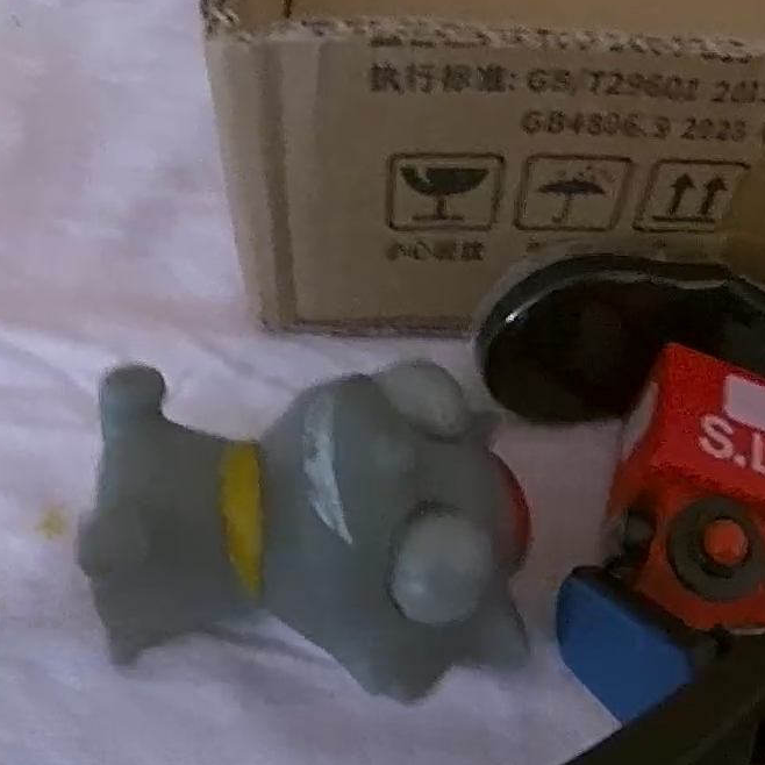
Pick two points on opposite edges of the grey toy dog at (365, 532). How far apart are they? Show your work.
Physical span: about 7.2 cm
Endpoints: (79, 532), (529, 532)
Apparent span = 529 - 79 = 450 px
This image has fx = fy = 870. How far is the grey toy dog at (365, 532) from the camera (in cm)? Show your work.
Distance = focal length * physical span / apparent span = 870 * 7.2 / 450 = 13.9 cm
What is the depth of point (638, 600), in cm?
11.4
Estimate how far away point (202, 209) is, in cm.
20.7
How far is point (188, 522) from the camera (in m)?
0.131
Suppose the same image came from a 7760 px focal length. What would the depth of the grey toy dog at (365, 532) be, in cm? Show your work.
Distance = focal length * physical span / apparent span = 7760 * 7.2 / 450 = 124.2 cm
